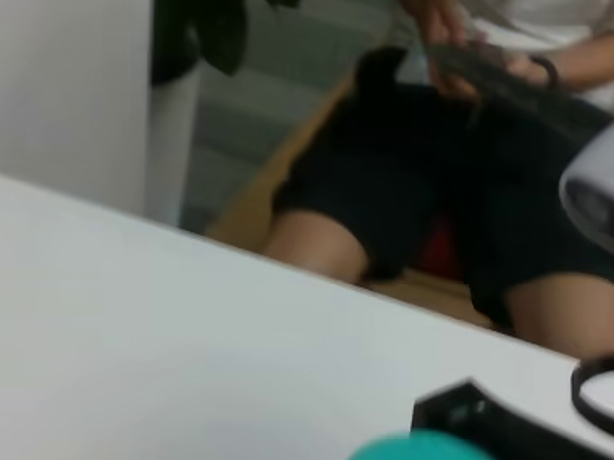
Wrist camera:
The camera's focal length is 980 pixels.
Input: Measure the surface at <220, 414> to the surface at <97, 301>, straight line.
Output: approximately 13 cm
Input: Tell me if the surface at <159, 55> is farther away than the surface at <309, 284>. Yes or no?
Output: yes
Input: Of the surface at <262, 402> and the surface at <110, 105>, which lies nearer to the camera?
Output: the surface at <262, 402>
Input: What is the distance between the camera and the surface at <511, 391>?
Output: approximately 64 cm
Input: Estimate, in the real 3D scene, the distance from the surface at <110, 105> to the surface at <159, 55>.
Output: approximately 47 cm
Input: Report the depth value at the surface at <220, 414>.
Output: approximately 59 cm
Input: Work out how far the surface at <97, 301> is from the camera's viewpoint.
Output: approximately 66 cm
